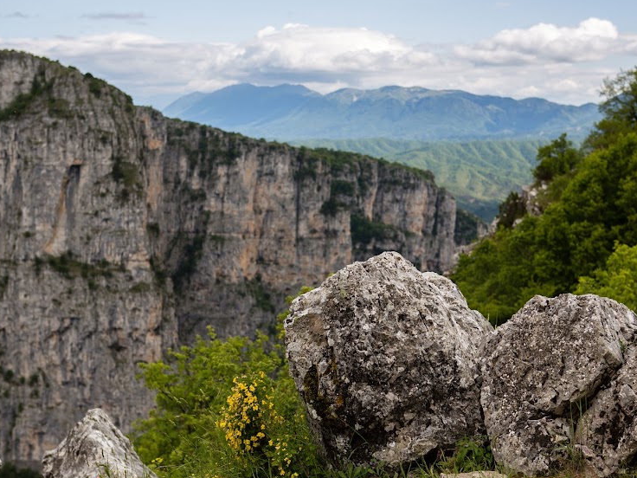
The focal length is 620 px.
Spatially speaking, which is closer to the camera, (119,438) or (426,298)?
(426,298)

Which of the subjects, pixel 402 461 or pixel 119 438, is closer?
pixel 402 461

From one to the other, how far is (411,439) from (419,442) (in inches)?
3.7

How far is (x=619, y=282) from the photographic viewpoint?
60.4ft

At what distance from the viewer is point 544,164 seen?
4637 centimetres

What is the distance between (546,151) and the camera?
156 ft

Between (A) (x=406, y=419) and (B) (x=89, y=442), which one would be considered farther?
(B) (x=89, y=442)

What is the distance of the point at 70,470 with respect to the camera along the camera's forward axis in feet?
35.4

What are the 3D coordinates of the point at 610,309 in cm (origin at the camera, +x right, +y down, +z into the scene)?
(343, 83, 719)

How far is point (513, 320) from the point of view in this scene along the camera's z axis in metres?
7.53

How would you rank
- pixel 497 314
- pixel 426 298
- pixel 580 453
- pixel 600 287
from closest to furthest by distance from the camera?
1. pixel 580 453
2. pixel 426 298
3. pixel 600 287
4. pixel 497 314

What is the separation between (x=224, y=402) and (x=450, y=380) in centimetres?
629

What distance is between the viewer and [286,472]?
7148 mm

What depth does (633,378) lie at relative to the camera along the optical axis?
256 inches

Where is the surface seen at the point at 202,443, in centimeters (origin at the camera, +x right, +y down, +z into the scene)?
(-169, 297, 900)

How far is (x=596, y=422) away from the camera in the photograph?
6473 millimetres

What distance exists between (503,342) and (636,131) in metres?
38.9

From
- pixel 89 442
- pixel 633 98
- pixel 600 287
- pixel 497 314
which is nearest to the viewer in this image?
pixel 89 442

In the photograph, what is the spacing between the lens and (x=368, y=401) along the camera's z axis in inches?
285

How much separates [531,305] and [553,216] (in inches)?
797

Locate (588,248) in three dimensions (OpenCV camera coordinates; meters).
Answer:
(10.86, 0.37, 24.71)

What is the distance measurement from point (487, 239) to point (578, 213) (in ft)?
50.5

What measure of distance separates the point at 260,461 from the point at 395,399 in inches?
69.1
